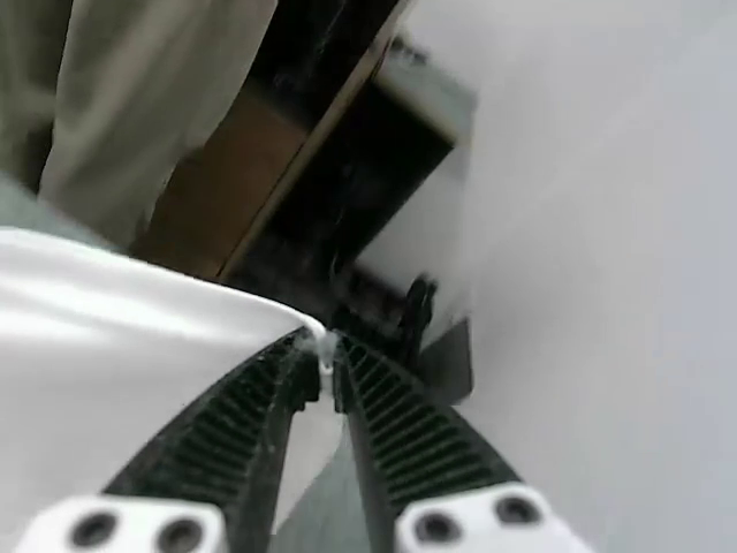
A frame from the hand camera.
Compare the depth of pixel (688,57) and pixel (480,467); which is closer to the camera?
pixel (480,467)
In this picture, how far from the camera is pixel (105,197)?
approx. 60.1 cm
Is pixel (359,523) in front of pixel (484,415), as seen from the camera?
yep
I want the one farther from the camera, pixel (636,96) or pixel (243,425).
pixel (636,96)
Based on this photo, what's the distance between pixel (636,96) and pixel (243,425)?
approx. 122.7 cm
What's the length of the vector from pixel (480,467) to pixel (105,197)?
approx. 61.4 cm
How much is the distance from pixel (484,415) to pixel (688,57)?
approx. 80.0 cm
